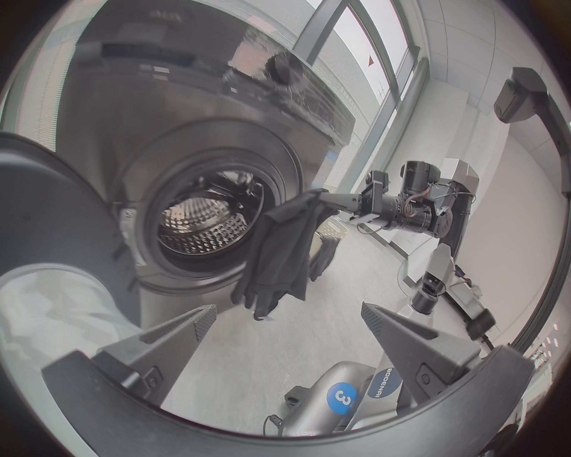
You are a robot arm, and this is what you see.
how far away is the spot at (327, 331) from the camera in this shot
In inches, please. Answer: 28.1
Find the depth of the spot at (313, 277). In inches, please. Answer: 36.1
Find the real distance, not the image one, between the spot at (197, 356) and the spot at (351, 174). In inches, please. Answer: 85.8
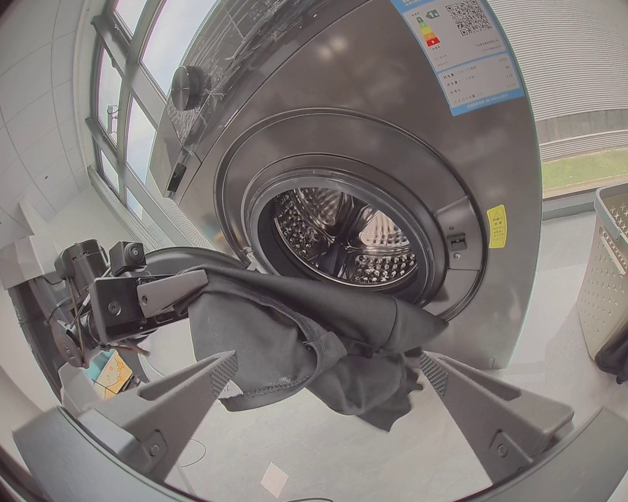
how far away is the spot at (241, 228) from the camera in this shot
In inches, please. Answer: 14.5
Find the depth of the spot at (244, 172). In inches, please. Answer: 10.4
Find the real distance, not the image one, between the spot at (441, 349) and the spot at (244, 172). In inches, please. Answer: 20.2
